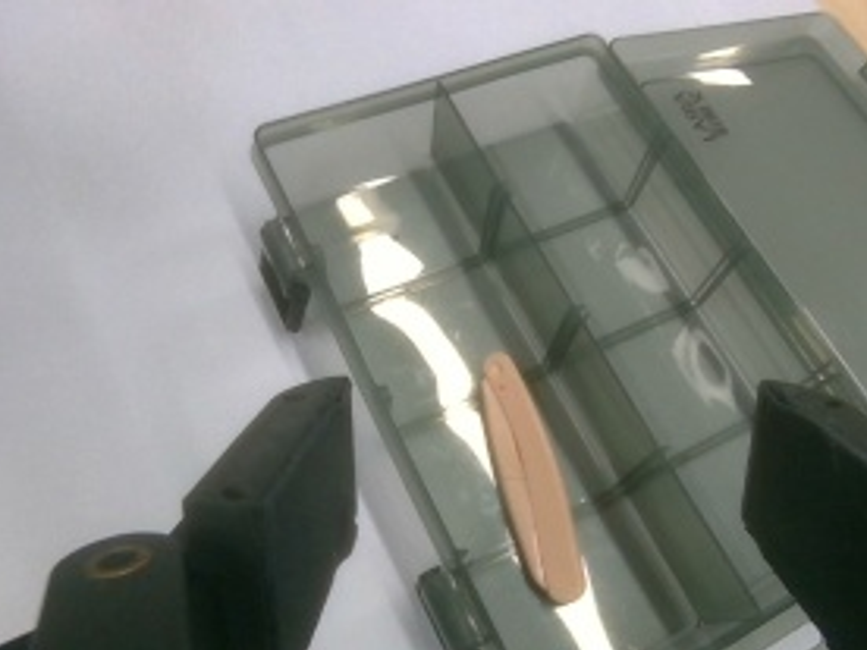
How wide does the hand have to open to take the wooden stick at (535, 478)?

0.8 inches

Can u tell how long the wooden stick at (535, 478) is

3.2 inches

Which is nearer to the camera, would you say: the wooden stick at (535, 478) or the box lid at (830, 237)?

the wooden stick

